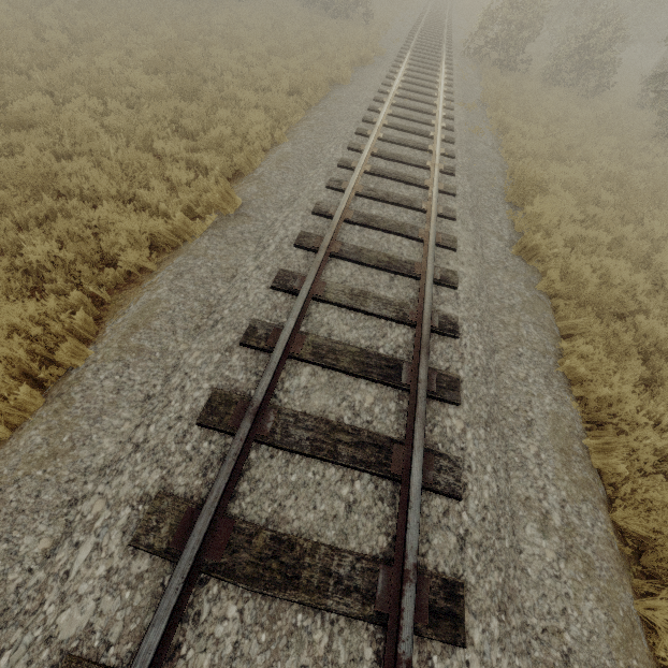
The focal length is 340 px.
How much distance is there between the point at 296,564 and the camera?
2.55 meters

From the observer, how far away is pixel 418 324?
434cm

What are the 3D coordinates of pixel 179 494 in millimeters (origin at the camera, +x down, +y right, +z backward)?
(1303, -1250, -2787)

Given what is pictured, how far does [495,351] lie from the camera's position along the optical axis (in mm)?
4558

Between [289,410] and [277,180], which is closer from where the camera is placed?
[289,410]

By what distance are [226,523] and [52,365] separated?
104 inches

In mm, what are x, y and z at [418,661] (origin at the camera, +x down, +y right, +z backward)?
(2233, 576, -2345)

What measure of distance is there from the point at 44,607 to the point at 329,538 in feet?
6.38

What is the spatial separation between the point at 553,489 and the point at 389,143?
7936 mm

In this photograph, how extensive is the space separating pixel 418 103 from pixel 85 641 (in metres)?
13.4

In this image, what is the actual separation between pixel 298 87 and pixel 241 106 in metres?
2.42

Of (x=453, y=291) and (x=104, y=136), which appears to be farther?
(x=104, y=136)

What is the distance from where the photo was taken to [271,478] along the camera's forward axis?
9.74 feet

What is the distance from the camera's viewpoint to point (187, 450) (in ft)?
9.90

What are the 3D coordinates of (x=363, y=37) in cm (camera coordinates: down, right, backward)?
(-1561, 155, -1808)

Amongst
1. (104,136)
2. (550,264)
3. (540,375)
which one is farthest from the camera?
(104,136)

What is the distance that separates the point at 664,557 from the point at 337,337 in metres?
4.16

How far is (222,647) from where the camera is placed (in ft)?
7.38

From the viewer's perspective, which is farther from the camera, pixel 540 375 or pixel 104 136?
pixel 104 136

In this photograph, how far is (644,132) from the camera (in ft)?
43.0

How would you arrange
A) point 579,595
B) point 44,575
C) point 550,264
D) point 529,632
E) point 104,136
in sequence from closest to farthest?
point 44,575 → point 529,632 → point 579,595 → point 550,264 → point 104,136

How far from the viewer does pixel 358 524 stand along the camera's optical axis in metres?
2.84

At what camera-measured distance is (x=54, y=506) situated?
2.74 metres
